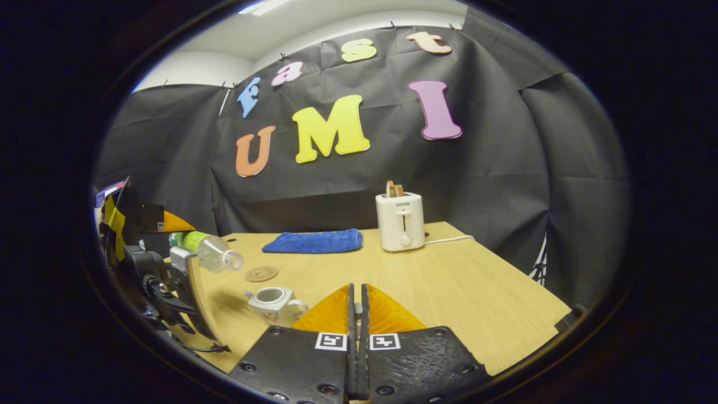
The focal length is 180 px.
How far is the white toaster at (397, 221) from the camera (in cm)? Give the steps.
Physical span: about 12.1 cm
Edge pixels: (378, 223), (423, 219)
Apparent span = sqrt((423 - 378)^2 + (223 - 219)^2) = 45 px
Depth = focal length * physical span / apparent span = 180 * 12.1 / 45 = 48.4 cm
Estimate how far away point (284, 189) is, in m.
0.79
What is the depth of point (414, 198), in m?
0.45
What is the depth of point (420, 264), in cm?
37.1
